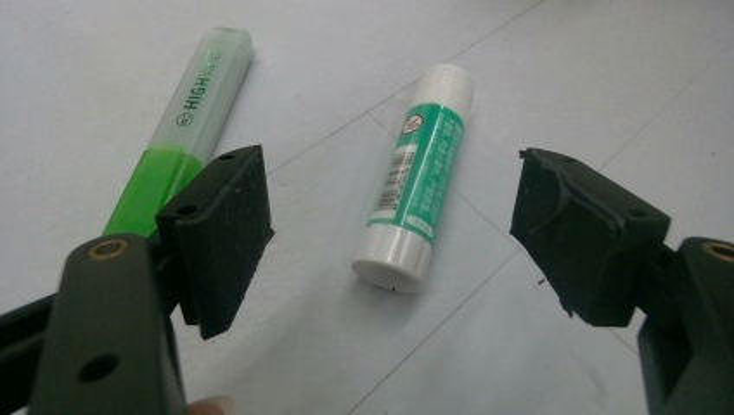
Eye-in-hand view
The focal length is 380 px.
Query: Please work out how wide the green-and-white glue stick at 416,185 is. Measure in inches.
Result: 1 inch
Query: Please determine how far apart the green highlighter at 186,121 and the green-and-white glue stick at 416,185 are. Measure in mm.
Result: 101 millimeters
